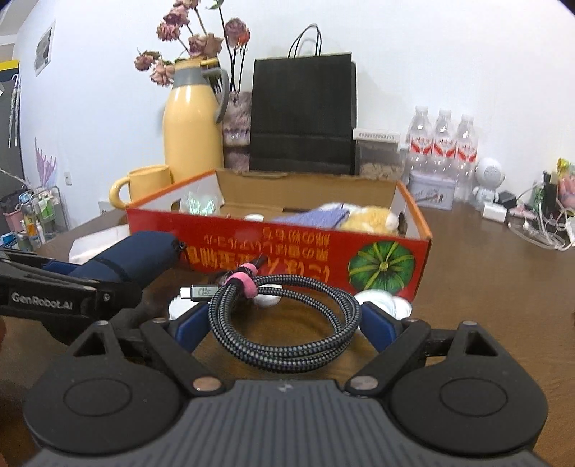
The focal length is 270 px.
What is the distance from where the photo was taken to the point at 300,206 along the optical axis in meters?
0.458

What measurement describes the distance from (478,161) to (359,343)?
61.9 centimetres

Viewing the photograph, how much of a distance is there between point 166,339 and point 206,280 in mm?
202

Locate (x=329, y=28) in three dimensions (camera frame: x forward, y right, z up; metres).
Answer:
(0.523, 0.108, 0.543)

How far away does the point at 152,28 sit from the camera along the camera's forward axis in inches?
26.51

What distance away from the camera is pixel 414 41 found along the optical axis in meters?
0.470

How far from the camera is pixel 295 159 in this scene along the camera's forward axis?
2.004 feet

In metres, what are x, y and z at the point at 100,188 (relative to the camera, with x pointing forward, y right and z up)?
(1.095, -0.944, 0.264)

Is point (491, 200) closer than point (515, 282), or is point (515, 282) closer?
point (515, 282)

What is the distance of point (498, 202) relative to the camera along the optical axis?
0.523 meters

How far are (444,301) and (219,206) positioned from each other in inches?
15.16

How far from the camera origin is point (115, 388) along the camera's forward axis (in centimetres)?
4.5

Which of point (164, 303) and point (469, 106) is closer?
point (164, 303)

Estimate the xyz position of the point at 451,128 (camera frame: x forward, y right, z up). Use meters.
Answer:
(0.522, 0.397, 0.273)

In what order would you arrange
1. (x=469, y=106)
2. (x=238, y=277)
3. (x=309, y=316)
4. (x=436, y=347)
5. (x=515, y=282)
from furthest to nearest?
(x=469, y=106), (x=515, y=282), (x=309, y=316), (x=238, y=277), (x=436, y=347)

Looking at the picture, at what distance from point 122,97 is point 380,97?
990mm

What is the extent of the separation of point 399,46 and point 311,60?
0.238 metres

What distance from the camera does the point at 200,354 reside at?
18.0 centimetres

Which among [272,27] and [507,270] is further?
[272,27]

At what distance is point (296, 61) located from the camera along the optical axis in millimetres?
513

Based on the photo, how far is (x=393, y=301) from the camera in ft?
0.673

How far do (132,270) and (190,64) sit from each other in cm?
50.6

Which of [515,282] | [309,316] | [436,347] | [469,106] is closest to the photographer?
[436,347]
